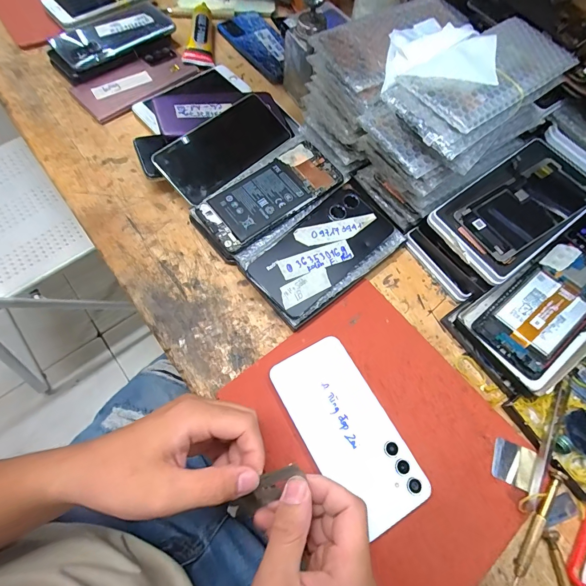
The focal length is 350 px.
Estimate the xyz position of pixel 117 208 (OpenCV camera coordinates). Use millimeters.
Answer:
(-202, -97, 404)

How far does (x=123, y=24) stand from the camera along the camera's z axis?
1.577 feet

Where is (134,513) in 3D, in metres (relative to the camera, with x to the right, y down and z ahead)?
(-0.100, 0.139, 0.222)

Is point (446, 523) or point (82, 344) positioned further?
point (82, 344)

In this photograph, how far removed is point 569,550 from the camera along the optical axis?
11.49 inches

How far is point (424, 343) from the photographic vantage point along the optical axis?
1.193ft

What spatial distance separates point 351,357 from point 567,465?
21.4 centimetres

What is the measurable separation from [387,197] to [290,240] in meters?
0.129

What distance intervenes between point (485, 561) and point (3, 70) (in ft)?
2.497

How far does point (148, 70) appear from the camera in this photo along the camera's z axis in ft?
1.613

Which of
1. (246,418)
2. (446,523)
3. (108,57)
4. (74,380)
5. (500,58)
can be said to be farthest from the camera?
(74,380)

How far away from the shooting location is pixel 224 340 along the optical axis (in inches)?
13.77

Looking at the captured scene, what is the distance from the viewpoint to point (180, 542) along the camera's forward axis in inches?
15.89

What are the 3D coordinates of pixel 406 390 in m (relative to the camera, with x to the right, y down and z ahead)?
(0.109, 0.093, 0.338)

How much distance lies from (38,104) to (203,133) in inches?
8.97

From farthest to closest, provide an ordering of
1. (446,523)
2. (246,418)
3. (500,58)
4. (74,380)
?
(74,380) → (500,58) → (446,523) → (246,418)

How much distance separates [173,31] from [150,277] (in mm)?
379

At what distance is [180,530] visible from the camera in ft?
1.363

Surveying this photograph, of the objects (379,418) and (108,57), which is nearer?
(379,418)

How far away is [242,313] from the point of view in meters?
0.365

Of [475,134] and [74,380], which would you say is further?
[74,380]

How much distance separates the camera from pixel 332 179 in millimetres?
401

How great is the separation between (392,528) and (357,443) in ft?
0.224
